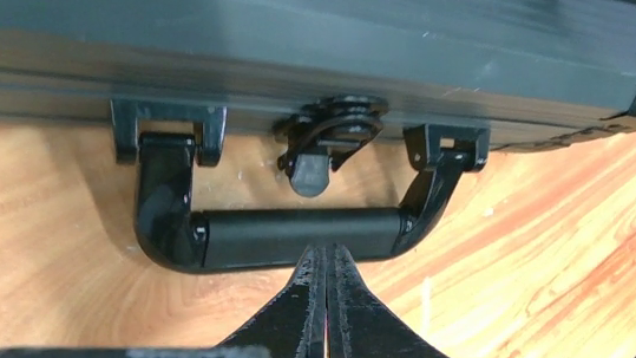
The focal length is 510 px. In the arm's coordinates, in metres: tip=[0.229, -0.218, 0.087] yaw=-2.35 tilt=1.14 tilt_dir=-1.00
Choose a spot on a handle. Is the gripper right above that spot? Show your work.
Handle: at (207, 241)
Spot straight below the gripper: (258, 266)
Offset right in the picture ~ -0.023 m
Offset up in the picture ~ 0.009 m
Picture right, in the arm's axes = (cos(yaw), sin(yaw)) = (cos(-2.35), sin(-2.35)) = (-0.703, -0.711)
Picture up, in the arm's axes = (-sin(yaw), cos(yaw)) = (0.711, -0.703)
Move = offset right * picture right + offset up * picture up = -0.023 * (-0.703, -0.711) + 0.009 * (0.711, -0.703) = (0.023, 0.010) m
New position = tip + move = (0.229, -0.218) + (0.023, 0.010) = (0.252, -0.208) m
Length of the move = sqrt(0.023**2 + 0.010**2) = 0.025 m
Lined up (within 0.02 m)? 0.025 >= 0.02, so no
